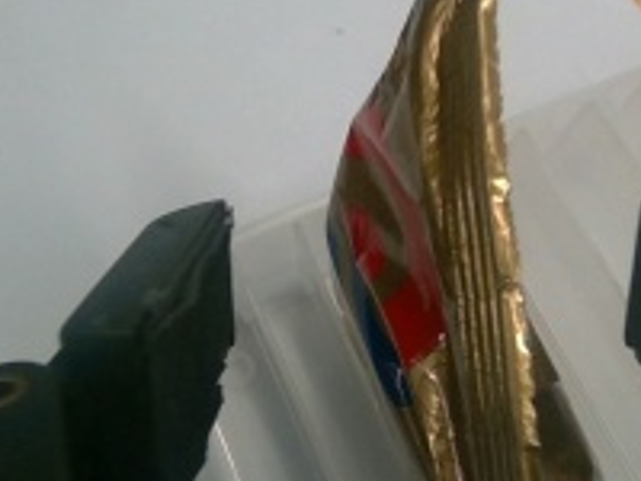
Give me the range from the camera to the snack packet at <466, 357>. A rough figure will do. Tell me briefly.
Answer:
78 millimetres from the camera.
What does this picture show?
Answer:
A shiny gold packet with red and blue markings stands in a clear plastic container on a white surface, with dark gripper fingers at the left and right edges.
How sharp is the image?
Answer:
Somewhat blurry and low-resolution
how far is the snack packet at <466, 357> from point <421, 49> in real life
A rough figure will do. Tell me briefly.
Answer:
They're about 38 millimetres apart.
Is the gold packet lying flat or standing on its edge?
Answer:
Standing on its edge
